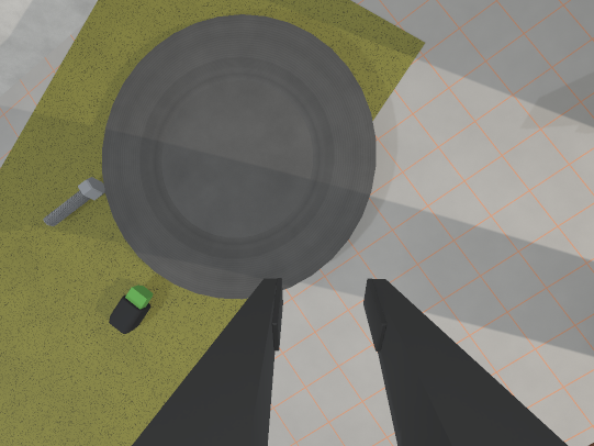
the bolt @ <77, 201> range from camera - 26.4 centimeters
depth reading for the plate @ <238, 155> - 25.1 centimeters
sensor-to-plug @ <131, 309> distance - 25.3 centimeters
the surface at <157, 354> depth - 27.1 centimeters
